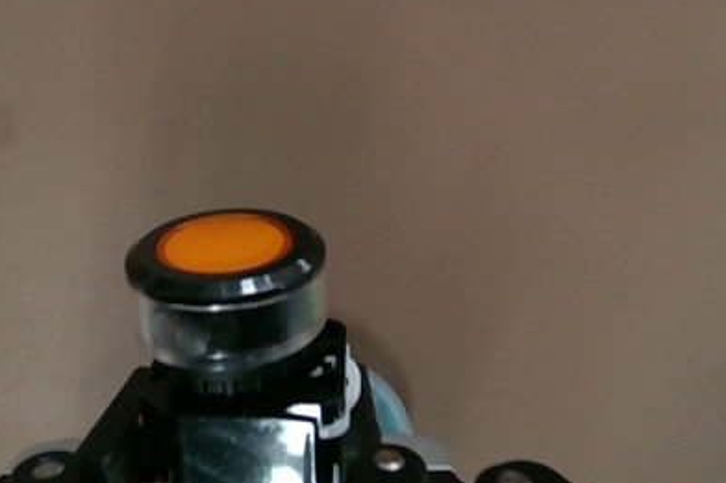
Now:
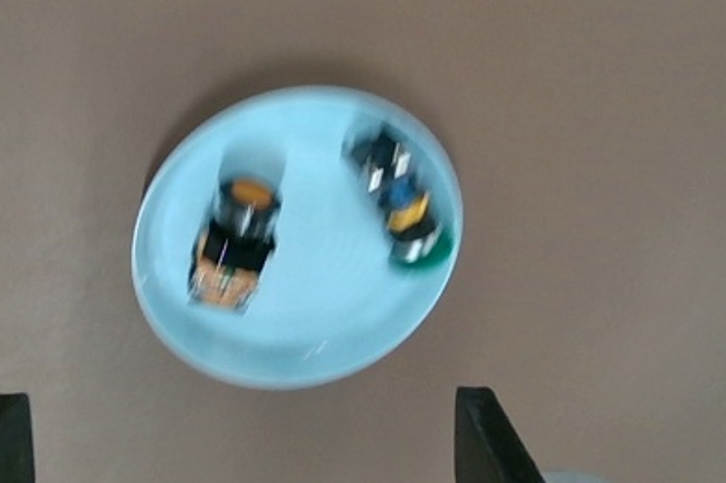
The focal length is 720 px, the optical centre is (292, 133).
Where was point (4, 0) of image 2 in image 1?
[9, 277]
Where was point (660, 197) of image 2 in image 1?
[597, 420]
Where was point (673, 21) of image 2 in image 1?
[607, 279]
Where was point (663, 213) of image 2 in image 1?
[601, 433]
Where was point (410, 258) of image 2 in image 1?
out of view
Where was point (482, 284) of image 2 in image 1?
out of view
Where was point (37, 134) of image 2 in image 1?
[34, 379]
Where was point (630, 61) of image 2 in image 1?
[568, 312]
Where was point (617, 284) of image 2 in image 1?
out of view
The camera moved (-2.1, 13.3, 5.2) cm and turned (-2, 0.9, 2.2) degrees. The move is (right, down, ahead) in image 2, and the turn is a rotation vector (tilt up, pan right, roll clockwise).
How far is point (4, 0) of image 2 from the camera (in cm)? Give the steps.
In image 1: (9, 277)
Lens distortion: small
Corrected for the turn = (9, 277) rotated by (2, -0.9, -2.2) degrees = (3, 263)
Parallax in y = 263 - 0 = 263 px
Pixels from centre = 263 - 133 = 130 px
Depth = (focal length · move down - pixels from centre · move ahead) / parallax = (720 · 13.3 - 130 · 5.2) / 263 = (9576 - 676) / 263 = 8900 / 263 = 33.8 cm
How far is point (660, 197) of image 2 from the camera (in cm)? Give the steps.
In image 1: (597, 420)
Lens distortion: small
Corrected for the turn = (597, 420) rotated by (2, -0.9, -2.2) degrees = (590, 378)
Parallax in y = 378 - 197 = 181 px
Pixels from centre = 378 - 133 = 245 px
Depth = (focal length · move down - pixels from centre · move ahead) / parallax = (720 · 13.3 - 245 · 5.2) / 181 = (9576 - 1274) / 181 = 8302 / 181 = 45.9 cm
